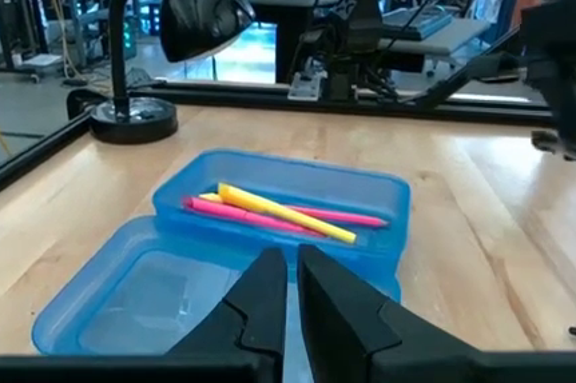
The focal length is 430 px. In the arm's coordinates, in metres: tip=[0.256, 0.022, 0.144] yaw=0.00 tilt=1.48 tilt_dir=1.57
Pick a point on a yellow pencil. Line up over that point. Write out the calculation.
Yellow pencil: pixel (285, 212)
Going straight down, the gripper lands: below the picture
Offset right in the picture ≈ 0.028 m
Offset up in the picture ≈ 0.262 m
Picture right, in the arm's axes = (cos(yaw), sin(yaw)) = (cos(0.00), sin(0.00)) = (1.000, 0.000)
Picture up, in the arm's axes = (-sin(yaw), cos(yaw)) = (0.000, 1.000)
Move = offset right × picture right + offset up × picture up = 0.028 × (1.000, 0.000) + 0.262 × (0.000, 1.000) = (0.028, 0.262) m
New position = tip + move = (0.256, 0.022) + (0.028, 0.262) = (0.284, 0.284) m
Length of the move = √(0.028² + 0.262²) = 0.263 m
Already lined up (within 0.02 m)? 0.263 ≥ 0.02, so no
